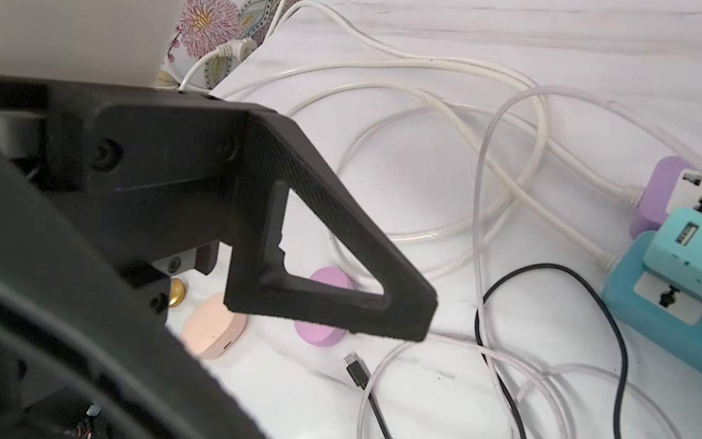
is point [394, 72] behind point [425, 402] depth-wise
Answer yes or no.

Yes

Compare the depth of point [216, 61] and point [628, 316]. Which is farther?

Point [216, 61]

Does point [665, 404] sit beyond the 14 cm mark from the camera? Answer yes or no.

Yes

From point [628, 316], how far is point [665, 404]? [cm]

Roughly 5.0 cm

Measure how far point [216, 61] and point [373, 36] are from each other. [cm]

Roughly 25.7 cm

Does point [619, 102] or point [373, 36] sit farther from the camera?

Point [373, 36]

